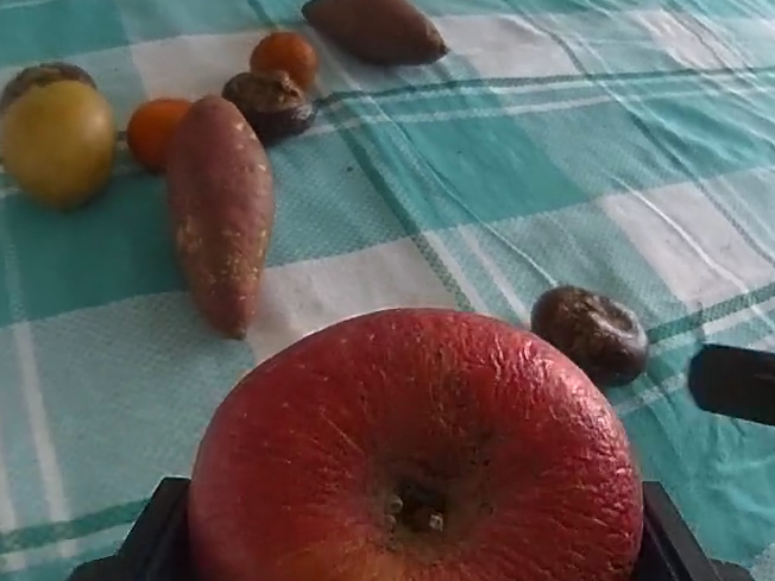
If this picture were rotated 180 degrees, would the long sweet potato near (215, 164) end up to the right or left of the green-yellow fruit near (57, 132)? left
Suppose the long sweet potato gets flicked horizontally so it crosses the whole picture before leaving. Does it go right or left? right
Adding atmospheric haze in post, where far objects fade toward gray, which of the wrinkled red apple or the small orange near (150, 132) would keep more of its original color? the wrinkled red apple
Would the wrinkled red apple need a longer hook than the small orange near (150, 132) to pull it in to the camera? no
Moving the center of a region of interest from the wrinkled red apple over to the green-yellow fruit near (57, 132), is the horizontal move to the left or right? left
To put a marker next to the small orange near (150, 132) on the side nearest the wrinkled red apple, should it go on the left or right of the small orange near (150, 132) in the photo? right
